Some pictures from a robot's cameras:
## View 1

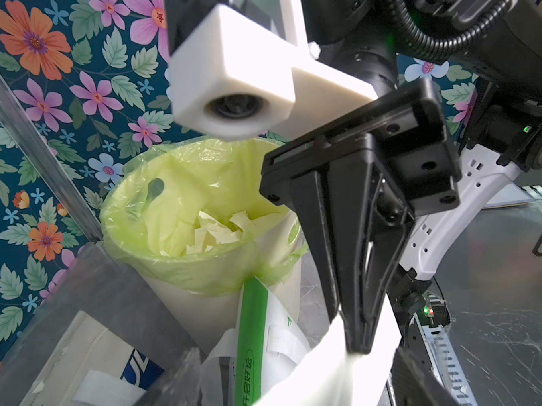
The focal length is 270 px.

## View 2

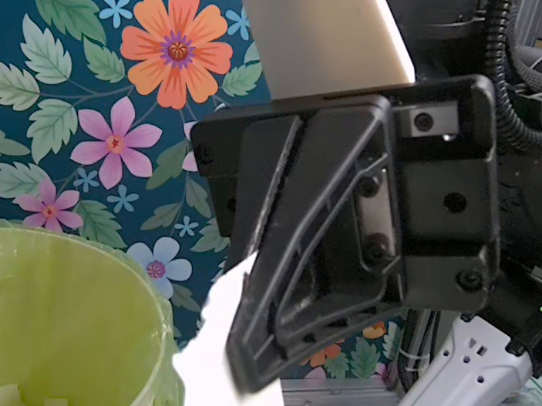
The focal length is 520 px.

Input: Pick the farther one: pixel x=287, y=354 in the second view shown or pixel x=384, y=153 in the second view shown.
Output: Pixel x=384, y=153 in the second view shown
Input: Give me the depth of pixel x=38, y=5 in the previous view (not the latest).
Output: 52.5 centimeters
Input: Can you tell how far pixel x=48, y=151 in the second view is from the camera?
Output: 56.5 centimeters
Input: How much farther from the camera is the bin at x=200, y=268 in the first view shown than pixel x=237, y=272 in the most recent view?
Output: 16.2 centimeters
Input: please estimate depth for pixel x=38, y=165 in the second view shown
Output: 56.7 centimeters
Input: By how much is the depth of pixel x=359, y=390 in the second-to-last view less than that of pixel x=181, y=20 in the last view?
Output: 44.5 centimeters
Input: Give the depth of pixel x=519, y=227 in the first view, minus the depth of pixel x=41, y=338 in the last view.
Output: 16.5 centimeters
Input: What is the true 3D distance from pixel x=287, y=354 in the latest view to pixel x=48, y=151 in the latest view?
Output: 50.6 centimeters
